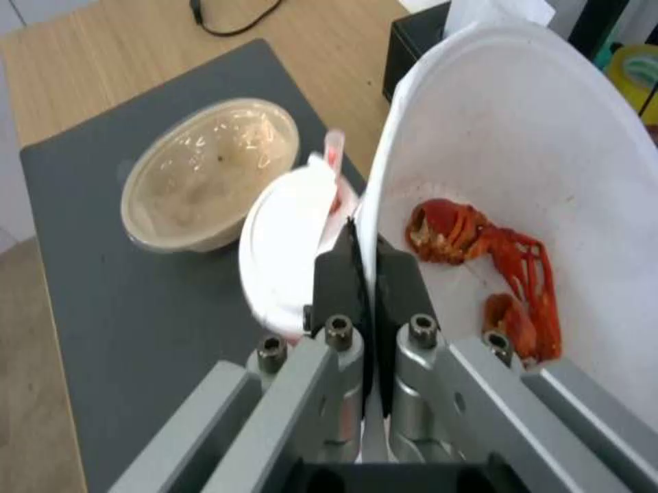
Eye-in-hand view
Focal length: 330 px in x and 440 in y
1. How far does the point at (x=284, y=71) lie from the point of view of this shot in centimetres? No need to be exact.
56 centimetres
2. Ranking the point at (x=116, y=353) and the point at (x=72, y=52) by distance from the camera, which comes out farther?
The point at (x=72, y=52)
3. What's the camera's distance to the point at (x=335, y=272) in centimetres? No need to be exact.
11 centimetres
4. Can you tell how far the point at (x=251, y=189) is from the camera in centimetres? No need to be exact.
42 centimetres
